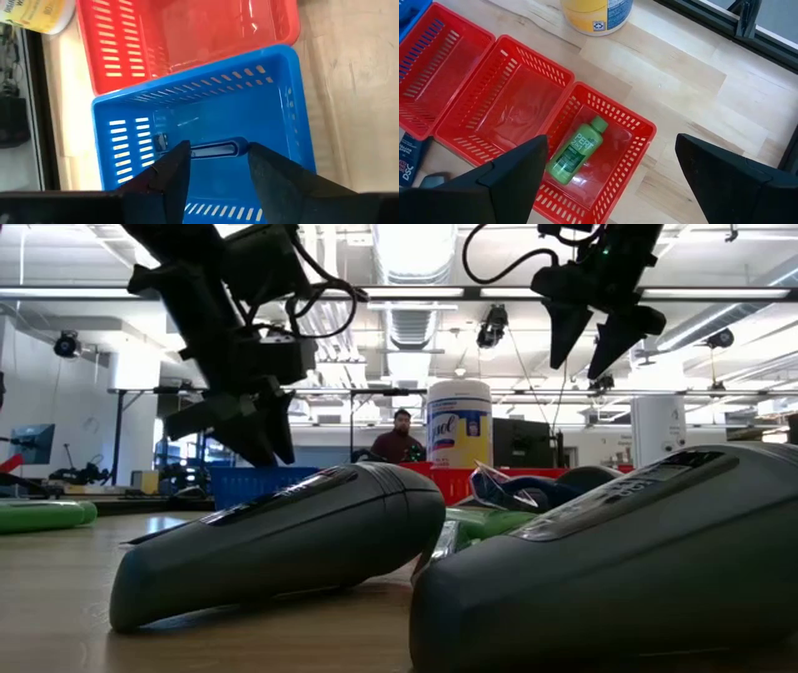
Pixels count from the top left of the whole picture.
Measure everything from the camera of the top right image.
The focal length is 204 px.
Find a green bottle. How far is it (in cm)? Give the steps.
Location: (577, 149)
Endpoints: (553, 178), (603, 120)
Size in the image = √((603 − 553)² + (178 − 120)²) = 77 px
Actual size ≈ 9.9 cm
Distance from the camera = focal length × actual size / size in the image = 204 × 9.9 / 77 = 26.2 cm
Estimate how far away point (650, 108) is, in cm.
29.8
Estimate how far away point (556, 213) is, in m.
0.234
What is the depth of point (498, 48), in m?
0.262
